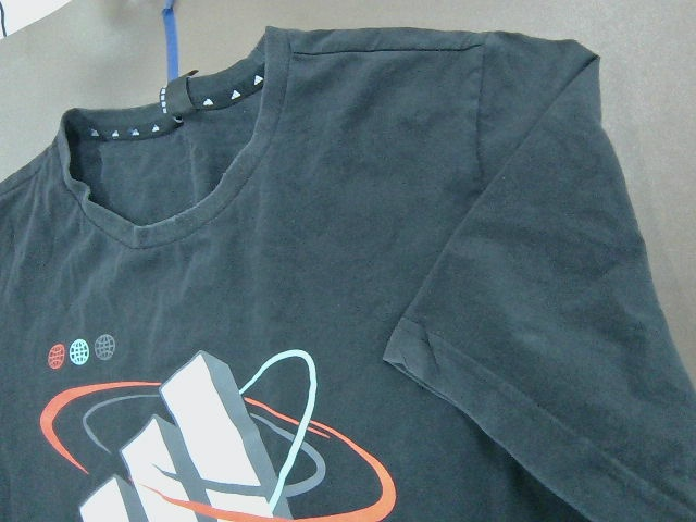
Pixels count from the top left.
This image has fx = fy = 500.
Point <67, 165> appears at a camera distance of 0.370 m.
Between point <50, 147> and point <538, 236>, the distance is 0.360 m.
The camera sees point <678, 136> at a depth of 0.241 m.
Between point <190, 244> and point <538, 236>, the one that lies farther from the camera is point <190, 244>.
The z-distance from the camera to point <50, 147> is 0.386 m.
